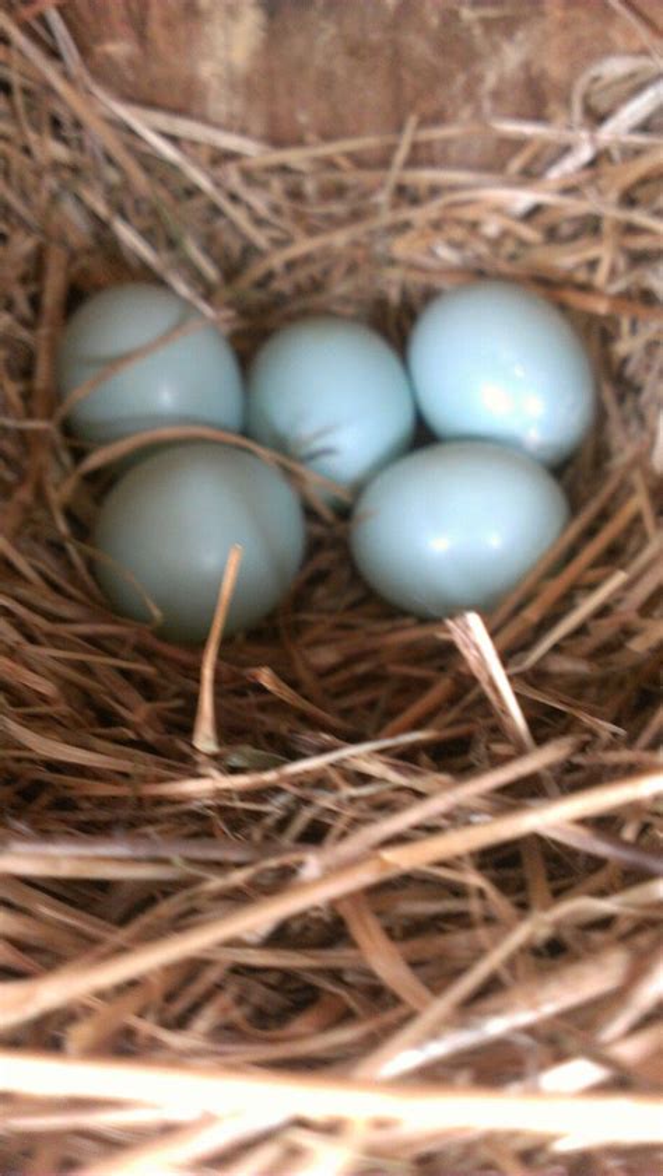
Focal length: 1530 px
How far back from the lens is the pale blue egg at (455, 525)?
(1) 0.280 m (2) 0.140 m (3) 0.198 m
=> 2
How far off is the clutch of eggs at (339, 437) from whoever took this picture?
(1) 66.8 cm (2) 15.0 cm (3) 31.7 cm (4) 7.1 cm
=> 2
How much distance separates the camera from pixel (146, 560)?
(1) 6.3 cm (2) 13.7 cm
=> 2
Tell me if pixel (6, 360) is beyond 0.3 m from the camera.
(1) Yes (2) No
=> 2
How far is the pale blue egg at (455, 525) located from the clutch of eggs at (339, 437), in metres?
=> 0.017 m.
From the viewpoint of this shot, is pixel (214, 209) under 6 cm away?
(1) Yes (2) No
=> 2
